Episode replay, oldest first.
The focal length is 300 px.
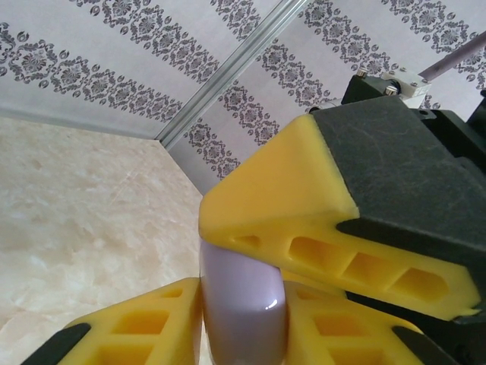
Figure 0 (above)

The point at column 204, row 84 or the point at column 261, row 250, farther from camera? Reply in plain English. When the point at column 204, row 84 and the point at column 261, row 250 are compared by camera distance, the farther is the point at column 204, row 84.
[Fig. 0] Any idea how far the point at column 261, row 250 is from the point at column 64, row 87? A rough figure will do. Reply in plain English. Measured in 3D, the distance from the point at column 261, row 250 to the point at column 64, row 87 is 0.51 m.
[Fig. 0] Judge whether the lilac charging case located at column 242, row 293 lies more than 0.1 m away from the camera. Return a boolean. False
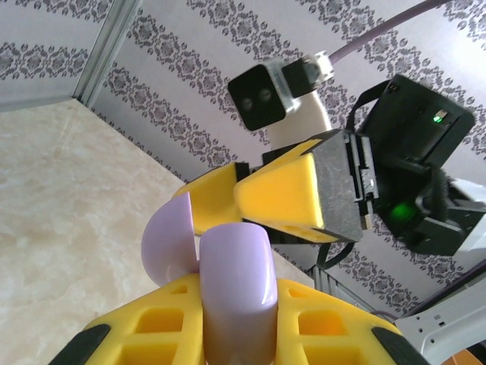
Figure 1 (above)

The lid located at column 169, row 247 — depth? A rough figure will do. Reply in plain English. In this image, the depth of the lid located at column 169, row 247 is roughly 0.09 m.
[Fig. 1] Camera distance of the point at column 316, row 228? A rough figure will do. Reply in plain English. From the lens, the point at column 316, row 228 is about 0.13 m away.
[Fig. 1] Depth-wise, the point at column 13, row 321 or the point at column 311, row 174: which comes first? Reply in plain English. For the point at column 13, row 321 versus the point at column 311, row 174, closer to the camera is the point at column 311, row 174.
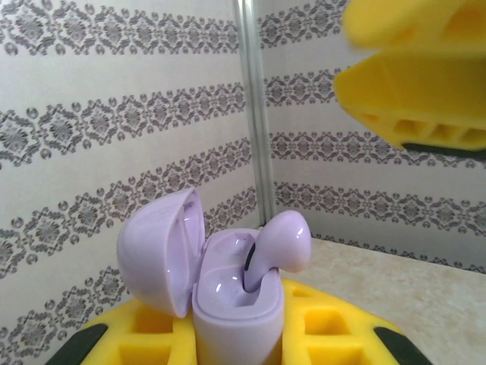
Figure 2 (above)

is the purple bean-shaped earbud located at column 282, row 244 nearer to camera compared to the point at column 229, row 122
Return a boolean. True
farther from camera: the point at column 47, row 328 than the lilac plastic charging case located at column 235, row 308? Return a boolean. True
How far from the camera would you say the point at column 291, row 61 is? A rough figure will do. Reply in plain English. The distance between the camera and the point at column 291, row 61 comes out to 0.67 m.
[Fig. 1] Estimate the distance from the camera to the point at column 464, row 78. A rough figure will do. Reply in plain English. The point at column 464, row 78 sits 0.58 m from the camera.
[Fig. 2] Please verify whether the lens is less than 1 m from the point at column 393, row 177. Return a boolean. True
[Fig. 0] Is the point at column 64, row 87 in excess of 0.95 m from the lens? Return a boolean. False
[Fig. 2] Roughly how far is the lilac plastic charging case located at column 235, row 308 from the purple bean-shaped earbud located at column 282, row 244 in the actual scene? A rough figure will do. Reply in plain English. The lilac plastic charging case located at column 235, row 308 and the purple bean-shaped earbud located at column 282, row 244 sit about 0.02 m from each other.
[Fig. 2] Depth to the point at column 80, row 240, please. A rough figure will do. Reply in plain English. The scene depth at the point at column 80, row 240 is 0.46 m.
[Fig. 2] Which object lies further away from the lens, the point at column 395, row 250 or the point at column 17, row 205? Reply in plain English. Depth comparison of the point at column 395, row 250 and the point at column 17, row 205: the farther is the point at column 395, row 250.
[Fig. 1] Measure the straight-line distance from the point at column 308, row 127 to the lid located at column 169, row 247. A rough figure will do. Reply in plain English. The point at column 308, row 127 and the lid located at column 169, row 247 are 0.15 m apart.
